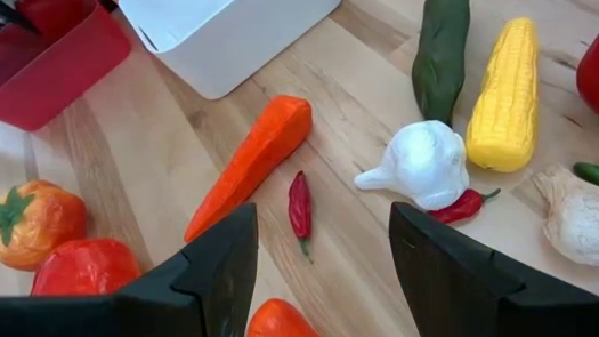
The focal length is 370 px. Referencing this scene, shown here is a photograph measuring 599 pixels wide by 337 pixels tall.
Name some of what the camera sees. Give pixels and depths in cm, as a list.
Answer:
- garlic bulb [421, 165]: 21.5 cm
- small chili [301, 203]: 27.5 cm
- corn cob [503, 91]: 23.8 cm
- carrot [251, 161]: 29.2 cm

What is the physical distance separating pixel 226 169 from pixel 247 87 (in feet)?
0.336

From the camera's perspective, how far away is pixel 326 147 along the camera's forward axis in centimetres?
30.2

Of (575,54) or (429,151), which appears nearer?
(429,151)

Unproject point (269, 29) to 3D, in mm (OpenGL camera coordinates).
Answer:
(-28, 128, -337)

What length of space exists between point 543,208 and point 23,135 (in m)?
0.554

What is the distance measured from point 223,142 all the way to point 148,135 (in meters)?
0.094

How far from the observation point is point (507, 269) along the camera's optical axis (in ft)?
0.224

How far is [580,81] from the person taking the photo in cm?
23.0

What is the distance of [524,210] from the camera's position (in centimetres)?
23.5

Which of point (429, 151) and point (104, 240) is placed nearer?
point (429, 151)

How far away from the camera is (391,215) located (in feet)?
0.340

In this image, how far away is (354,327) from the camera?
0.237 meters

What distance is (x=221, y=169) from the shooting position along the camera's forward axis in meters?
0.328

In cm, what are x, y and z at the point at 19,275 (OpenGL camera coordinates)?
(-26.9, -10.3, -34.8)

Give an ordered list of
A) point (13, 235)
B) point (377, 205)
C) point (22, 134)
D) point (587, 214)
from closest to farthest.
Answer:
1. point (587, 214)
2. point (377, 205)
3. point (13, 235)
4. point (22, 134)

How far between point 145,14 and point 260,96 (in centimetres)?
15.8

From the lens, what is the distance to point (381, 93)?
12.15 inches
